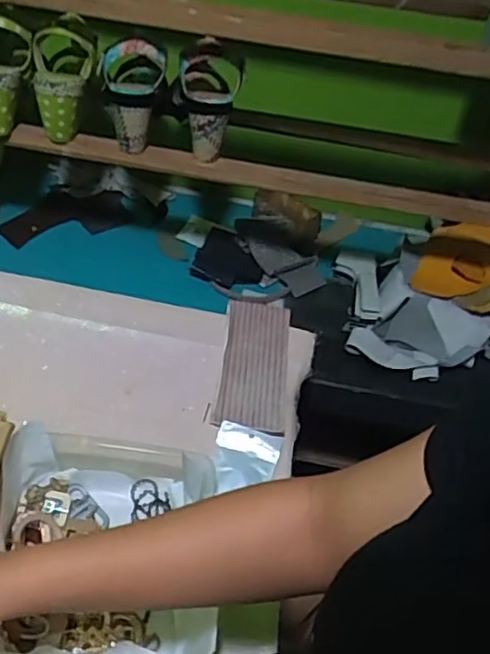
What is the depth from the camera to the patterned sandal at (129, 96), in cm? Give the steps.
Opposite edges: (150, 41), (120, 148)
Physical size parallel to the image plane ≈ 14.4 cm
Size in the image = √((150 − 120)² + (148 − 41)²) = 111 px
Focal length ≈ 630 px
Depth = focal length × physical size / size in the image = 630 × 14.4 / 111 = 81.7 cm
